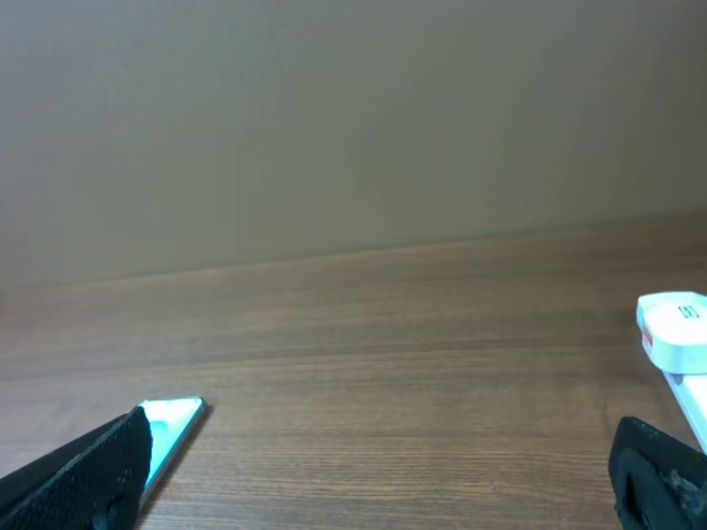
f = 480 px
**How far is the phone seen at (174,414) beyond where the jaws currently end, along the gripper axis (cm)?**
About 23.7 cm

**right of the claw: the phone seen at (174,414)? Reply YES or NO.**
NO

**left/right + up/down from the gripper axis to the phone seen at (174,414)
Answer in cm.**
Left: 17.5 cm and down: 20.9 cm

